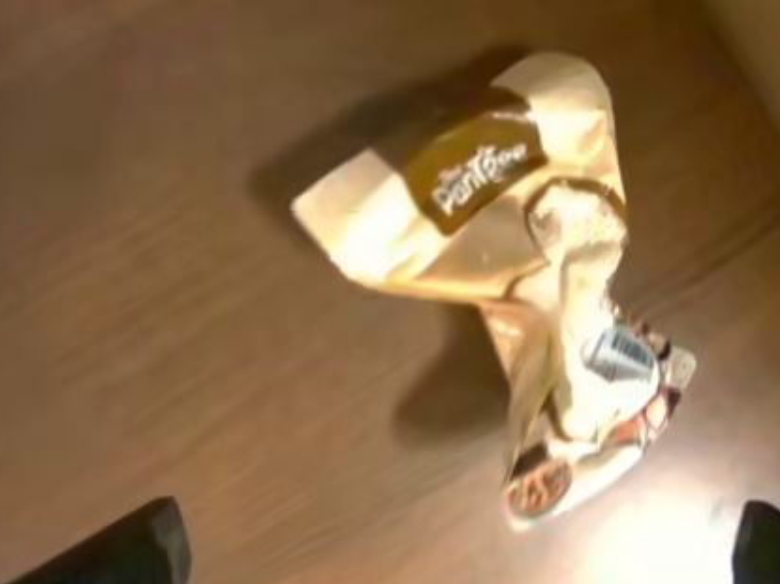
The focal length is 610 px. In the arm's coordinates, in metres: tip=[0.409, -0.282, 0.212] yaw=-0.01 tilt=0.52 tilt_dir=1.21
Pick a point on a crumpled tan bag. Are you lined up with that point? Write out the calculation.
Crumpled tan bag: pixel (468, 194)
Where the gripper would land: (380, 399)
Offset right in the picture ≈ 0.038 m
Offset up in the picture ≈ 0.098 m
Picture right, in the arm's axes = (cos(yaw), sin(yaw)) = (cos(-0.01), sin(-0.01)) = (1.000, -0.010)
Picture up, in the arm's axes = (-sin(yaw), cos(yaw)) = (0.010, 1.000)
Move = offset right × picture right + offset up × picture up = 0.038 × (1.000, -0.010) + 0.098 × (0.010, 1.000) = (0.039, 0.098) m
Target = tip + move = (0.409, -0.282) + (0.039, 0.098) = (0.448, -0.184) m
Distance to move = √(0.039² + 0.098²) = 0.105 m
Lined up (within 0.02 m)? 0.105 ≥ 0.02, so no
